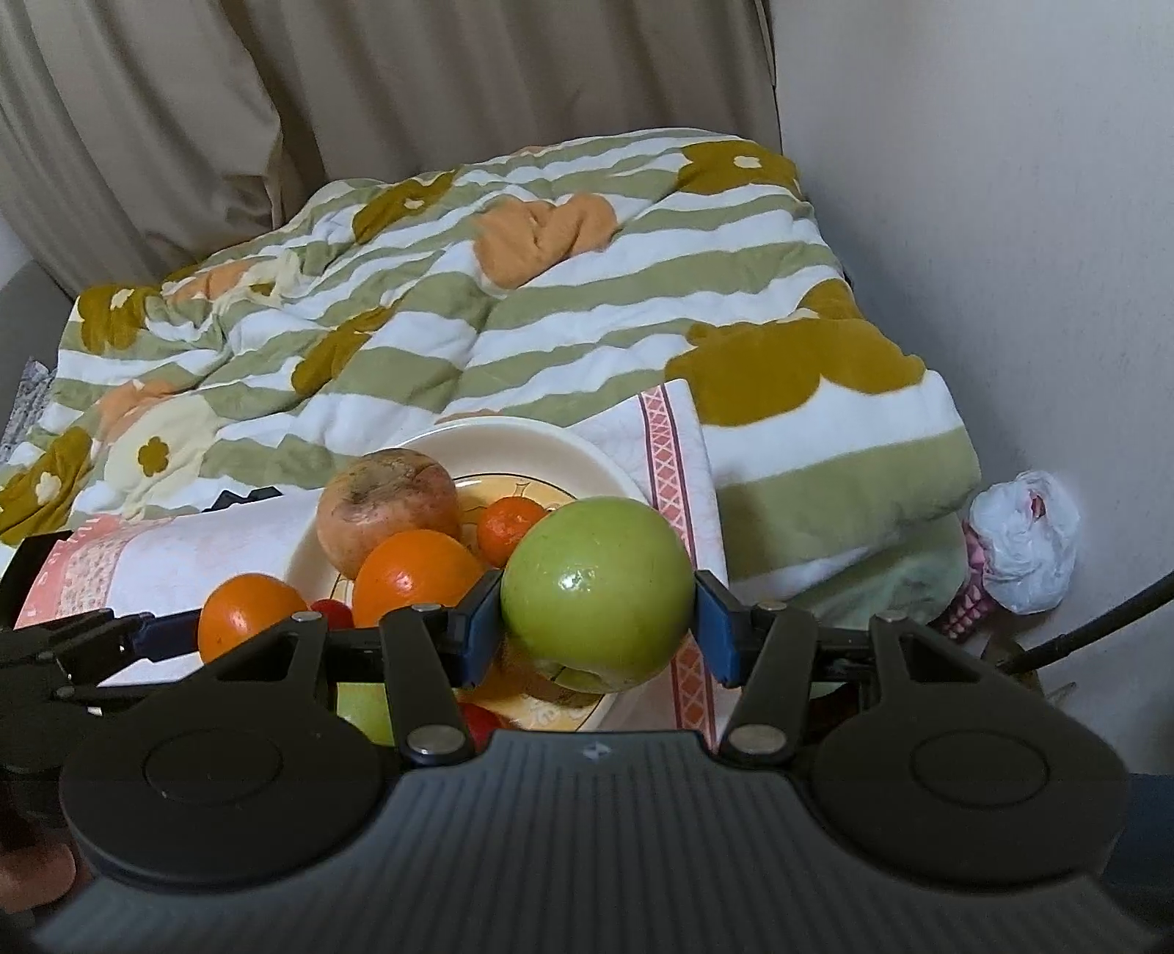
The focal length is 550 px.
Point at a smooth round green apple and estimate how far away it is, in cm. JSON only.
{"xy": [596, 588], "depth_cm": 11.4}
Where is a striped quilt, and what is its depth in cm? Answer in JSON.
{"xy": [552, 282], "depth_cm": 74.7}
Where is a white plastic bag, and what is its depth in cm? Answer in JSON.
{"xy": [1025, 521], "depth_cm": 46.4}
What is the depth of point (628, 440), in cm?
31.8
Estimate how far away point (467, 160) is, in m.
1.22
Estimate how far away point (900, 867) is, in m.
0.03
